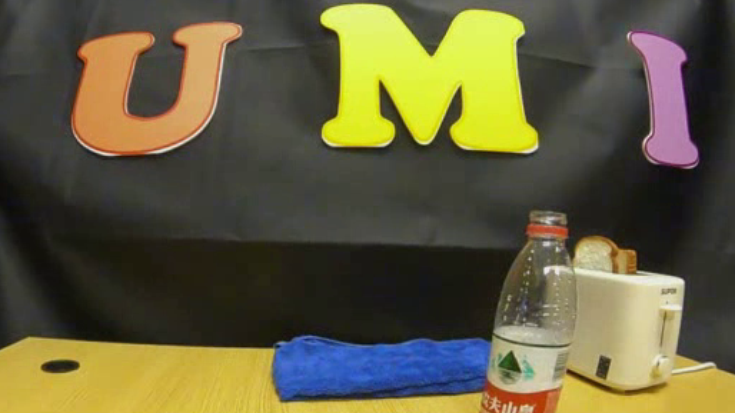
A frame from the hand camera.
[request] Estimate how far from the lens the spot at pixel [552, 170] is. A rough figure will do. Say it as you would aloud.
[reply] seven hundred twenty-five millimetres
[request] How much is the distance from the spot at pixel [82, 59] to the spot at pixel [552, 170]? A rough figure will do. Say it as you would aloud.
[reply] eight hundred ninety-three millimetres
[request] Which sits closer to the camera, the spot at pixel [409, 392] or the spot at pixel [159, 319], in this frame?
[reply] the spot at pixel [409, 392]
